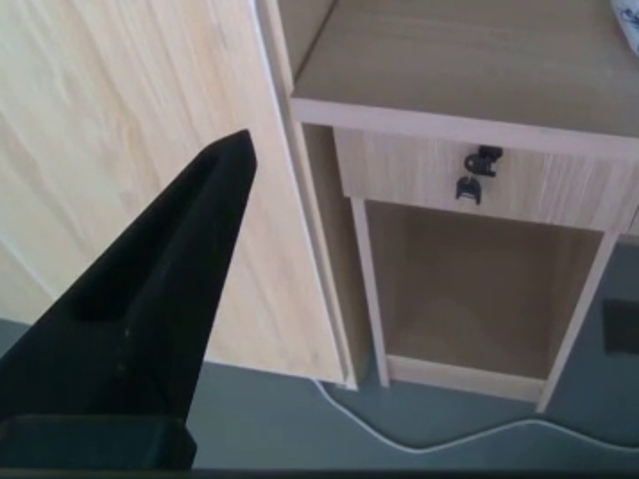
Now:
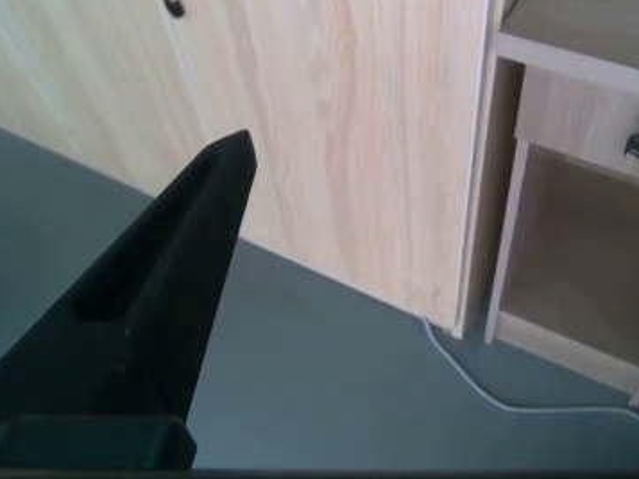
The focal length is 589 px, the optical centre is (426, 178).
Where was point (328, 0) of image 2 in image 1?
[91, 88]
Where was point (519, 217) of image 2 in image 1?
[379, 265]
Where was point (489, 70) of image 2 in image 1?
[296, 136]
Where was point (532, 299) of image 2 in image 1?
[418, 334]
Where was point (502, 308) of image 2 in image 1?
[389, 352]
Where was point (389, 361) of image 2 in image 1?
[284, 434]
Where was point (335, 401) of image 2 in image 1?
out of view
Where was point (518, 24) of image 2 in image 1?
[313, 82]
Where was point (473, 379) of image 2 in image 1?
[376, 430]
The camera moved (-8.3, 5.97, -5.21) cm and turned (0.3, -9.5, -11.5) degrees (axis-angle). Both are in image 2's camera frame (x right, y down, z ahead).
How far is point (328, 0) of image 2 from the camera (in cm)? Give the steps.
In image 1: (91, 88)
Lens distortion: small
Corrected for the turn = (91, 88) rotated by (-0.3, 9.5, 11.5) degrees = (232, 47)
Disparity in x = 232 - 328 = -96 px
Pixels from centre = 232 - 426 = -194 px
Depth = (focal length · move right - pixels from centre · move ahead) / disparity = (589 · (-8.3) - (-194) · (-5.21)) / (-96) = (-4888.7 - 1010.74) / (-96) = -5899.44 / (-96) = 61.5 cm
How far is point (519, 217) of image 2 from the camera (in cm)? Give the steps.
In image 1: (379, 265)
Lens distortion: small
Corrected for the turn = (379, 265) rotated by (-0.3, 9.5, 11.5) degrees = (459, 267)
Disparity in x = 459 - 519 = -60 px
Pixels from centre = 459 - 426 = 33 px
Depth = (focal length · move right - pixels from centre · move ahead) / disparity = (589 · (-8.3) - 33 · (-5.21)) / (-60) = (-4888.7 - (-171.93)) / (-60) = -4716.77 / (-60) = 78.6 cm
